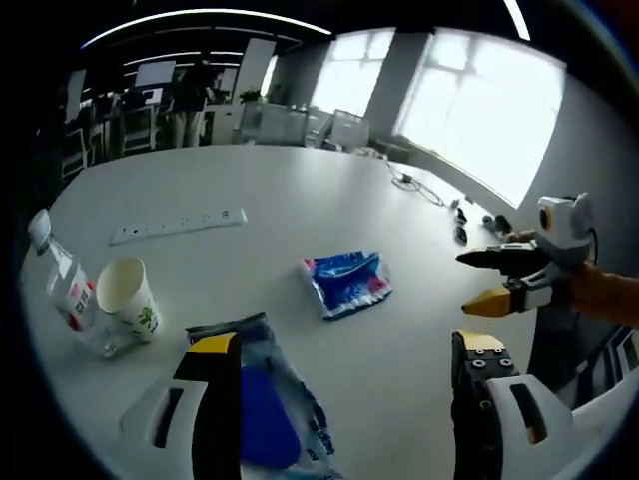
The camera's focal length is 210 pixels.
The distance separating the blue packet @ (263, 415) and the spot at (424, 325) is roughly 265mm.
The distance separating the spot at (459, 197) and the spot at (509, 214) is roughly 772mm.
The distance separating the spot at (341, 387) and the spot at (506, 157) is roughly 2194mm.
